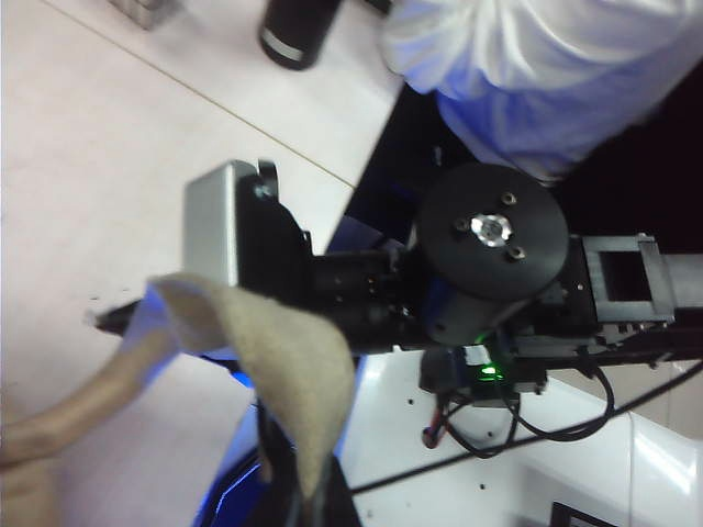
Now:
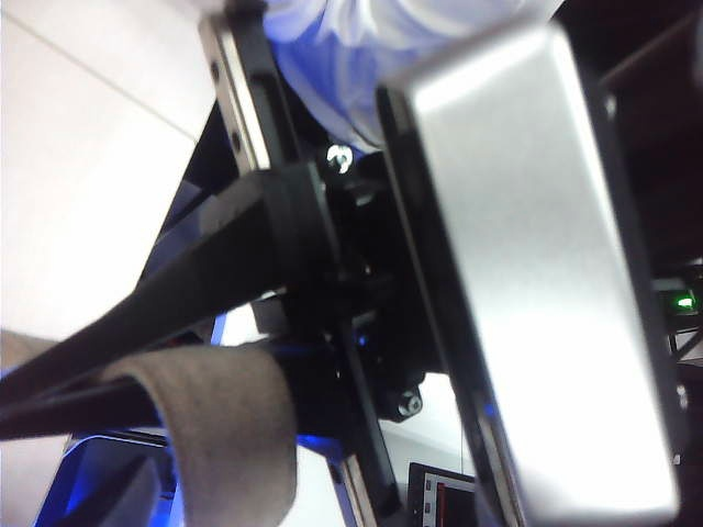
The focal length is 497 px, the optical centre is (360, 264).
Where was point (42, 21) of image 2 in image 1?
[242, 104]
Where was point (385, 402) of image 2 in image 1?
moved
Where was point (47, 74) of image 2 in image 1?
[244, 143]
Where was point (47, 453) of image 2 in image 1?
[222, 432]
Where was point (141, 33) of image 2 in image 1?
[315, 104]
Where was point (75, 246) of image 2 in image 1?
hidden
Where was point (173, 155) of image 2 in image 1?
[334, 199]
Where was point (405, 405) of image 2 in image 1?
moved
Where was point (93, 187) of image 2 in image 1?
hidden
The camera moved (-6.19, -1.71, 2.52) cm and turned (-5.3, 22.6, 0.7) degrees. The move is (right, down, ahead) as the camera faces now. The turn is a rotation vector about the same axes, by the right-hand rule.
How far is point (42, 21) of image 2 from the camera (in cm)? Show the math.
Same point in image 1: (242, 104)
Lens distortion: small
Corrected for the turn = (242, 104) rotated by (5.3, -22.6, -0.7) degrees = (-14, 14)
Parallax in x = -14 − 42 = -56 px
Pixels from centre = -14 − 360 = -374 px
Depth = (focal length × move right − pixels from centre × move ahead) ÷ parallax = (497 × (-6.19) − (-374) × 2.52) ÷ (-56) = (-3076.43 − (-942.48)) ÷ (-56) = -2133.95 ÷ (-56) = 38.1 cm
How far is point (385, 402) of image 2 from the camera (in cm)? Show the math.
Same point in image 1: it moved, so can't triangulate
Estimated depth ≈ 14.4 cm
